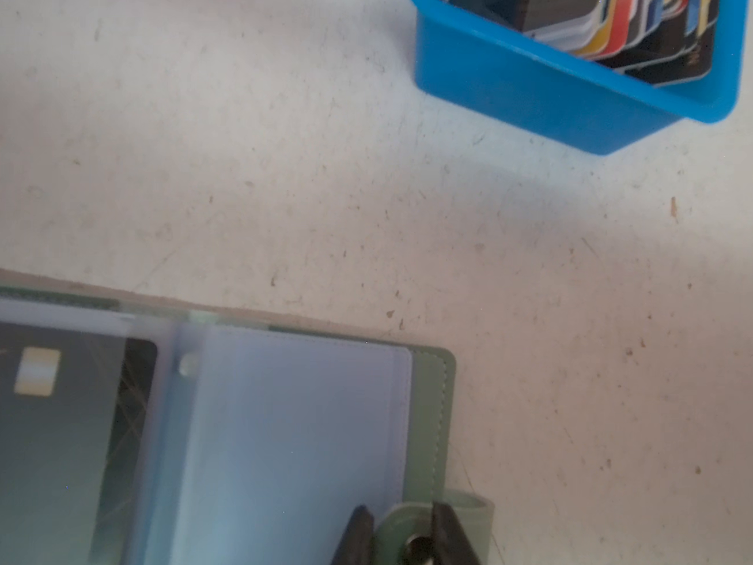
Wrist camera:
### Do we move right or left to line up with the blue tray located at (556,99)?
right

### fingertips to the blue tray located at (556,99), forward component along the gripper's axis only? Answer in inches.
2.6 inches

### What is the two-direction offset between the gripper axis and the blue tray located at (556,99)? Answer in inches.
1.9 inches right, 3.4 inches up

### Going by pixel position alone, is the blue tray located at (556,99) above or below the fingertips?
above

